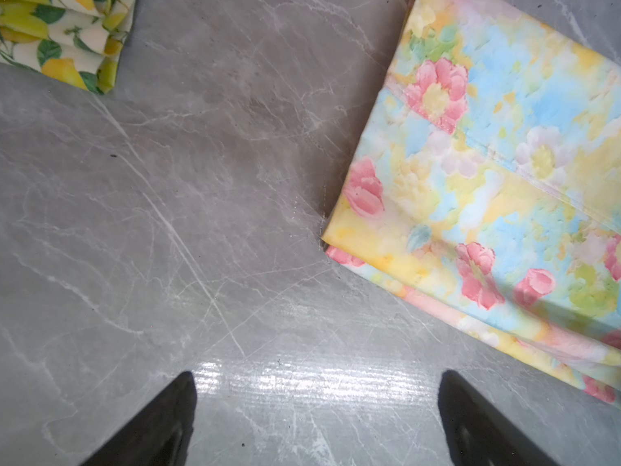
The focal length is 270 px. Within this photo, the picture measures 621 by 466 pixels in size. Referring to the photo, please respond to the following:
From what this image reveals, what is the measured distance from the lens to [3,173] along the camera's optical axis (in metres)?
0.164

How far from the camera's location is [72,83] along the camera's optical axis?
0.152 meters

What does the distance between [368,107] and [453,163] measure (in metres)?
0.068

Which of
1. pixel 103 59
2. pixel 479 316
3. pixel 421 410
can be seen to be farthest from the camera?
pixel 421 410

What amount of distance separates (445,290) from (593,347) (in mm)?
128

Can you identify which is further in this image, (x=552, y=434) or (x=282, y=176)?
(x=552, y=434)

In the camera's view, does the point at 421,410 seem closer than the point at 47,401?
No

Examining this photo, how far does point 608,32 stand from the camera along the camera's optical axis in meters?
0.206

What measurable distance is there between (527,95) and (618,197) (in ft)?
0.345

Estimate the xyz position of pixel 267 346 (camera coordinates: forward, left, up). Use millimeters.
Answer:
(193, 30, -74)

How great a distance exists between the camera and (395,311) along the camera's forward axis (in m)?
0.203

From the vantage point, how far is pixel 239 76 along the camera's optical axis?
175mm

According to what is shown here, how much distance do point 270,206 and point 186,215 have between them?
0.053m

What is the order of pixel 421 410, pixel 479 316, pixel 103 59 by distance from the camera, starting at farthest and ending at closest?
pixel 421 410, pixel 479 316, pixel 103 59

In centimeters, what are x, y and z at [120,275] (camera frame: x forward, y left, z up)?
(17.7, 11.8, -2.5)

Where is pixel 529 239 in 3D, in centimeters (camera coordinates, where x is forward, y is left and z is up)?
(19.3, -15.9, -0.4)

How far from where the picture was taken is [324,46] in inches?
7.07

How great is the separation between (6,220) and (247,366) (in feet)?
0.538

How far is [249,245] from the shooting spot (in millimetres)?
185

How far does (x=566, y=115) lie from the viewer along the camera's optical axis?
0.593ft

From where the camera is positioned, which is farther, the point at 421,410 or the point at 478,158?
the point at 421,410

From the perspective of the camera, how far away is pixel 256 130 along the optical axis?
0.179 metres

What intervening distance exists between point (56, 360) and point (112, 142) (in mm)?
131
